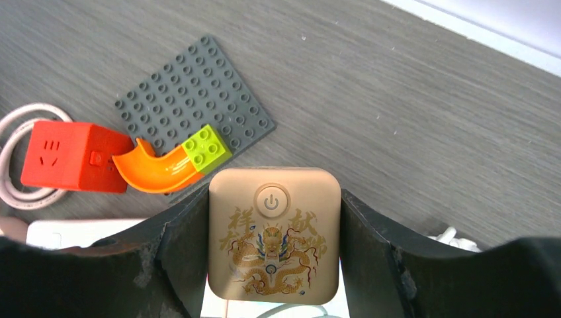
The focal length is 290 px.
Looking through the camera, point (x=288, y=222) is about 11.7 centimetres away.
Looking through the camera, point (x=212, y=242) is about 12.0 centimetres away.
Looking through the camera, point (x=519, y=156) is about 24.0 centimetres away.
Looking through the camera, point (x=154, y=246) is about 7.6 centimetres away.
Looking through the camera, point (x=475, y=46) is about 26.2 centimetres away.
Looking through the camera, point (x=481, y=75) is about 25.7 centimetres away.
